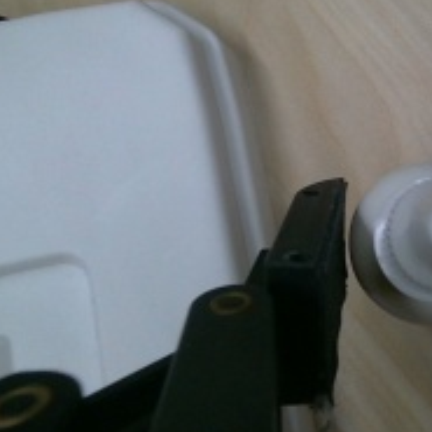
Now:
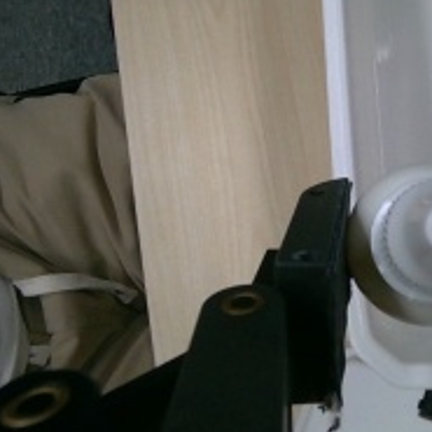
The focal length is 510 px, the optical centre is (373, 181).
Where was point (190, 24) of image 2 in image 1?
out of view
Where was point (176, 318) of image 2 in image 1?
out of view
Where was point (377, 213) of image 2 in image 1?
moved
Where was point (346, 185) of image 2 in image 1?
on the gripper
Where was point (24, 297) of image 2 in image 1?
out of view
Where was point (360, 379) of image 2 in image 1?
out of view
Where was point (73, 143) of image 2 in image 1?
out of view
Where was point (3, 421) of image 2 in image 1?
on the gripper
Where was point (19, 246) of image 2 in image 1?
out of view
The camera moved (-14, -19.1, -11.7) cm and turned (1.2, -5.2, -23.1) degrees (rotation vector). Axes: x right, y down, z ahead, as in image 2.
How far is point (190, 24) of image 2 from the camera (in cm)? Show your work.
In image 1: out of view, so can't triangulate
Depth: about 32.8 cm
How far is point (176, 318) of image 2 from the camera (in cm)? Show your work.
In image 1: out of view, so can't triangulate
Depth: about 29.3 cm
